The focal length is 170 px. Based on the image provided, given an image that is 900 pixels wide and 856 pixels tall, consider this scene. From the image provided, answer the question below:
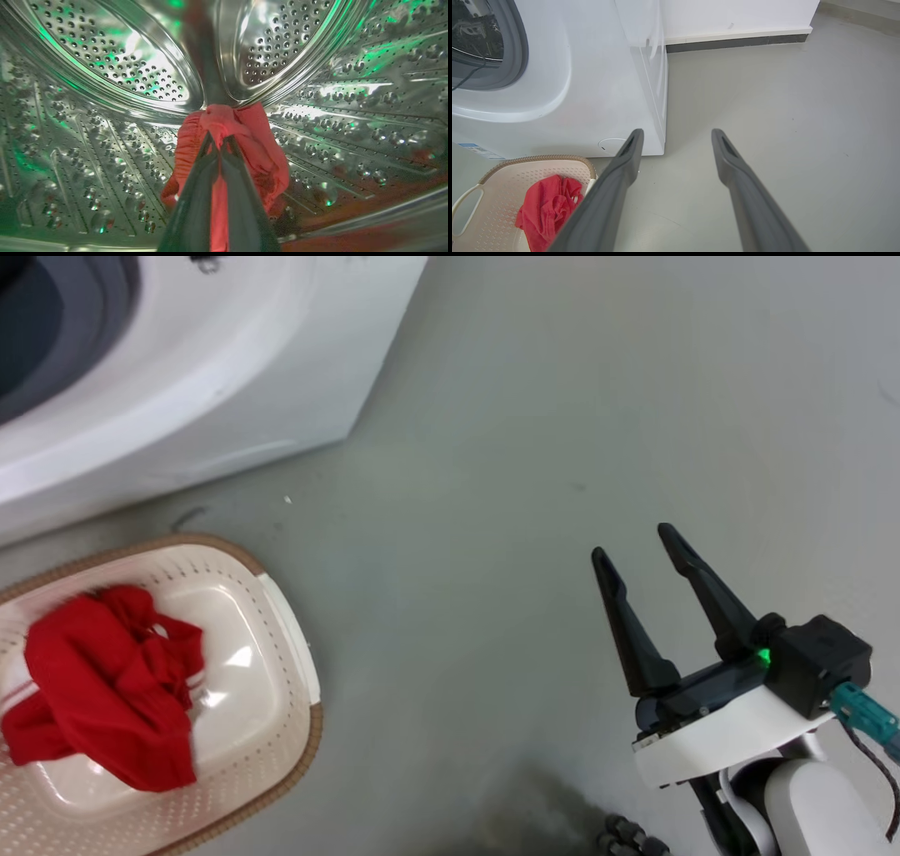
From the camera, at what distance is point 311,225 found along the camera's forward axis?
151 mm

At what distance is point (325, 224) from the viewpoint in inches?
5.71

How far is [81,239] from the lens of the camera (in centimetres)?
14.5

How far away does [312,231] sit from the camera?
145mm

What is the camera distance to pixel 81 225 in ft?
0.505

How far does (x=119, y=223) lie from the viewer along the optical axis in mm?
170

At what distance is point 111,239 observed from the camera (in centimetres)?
15.5

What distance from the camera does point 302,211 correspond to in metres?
0.168
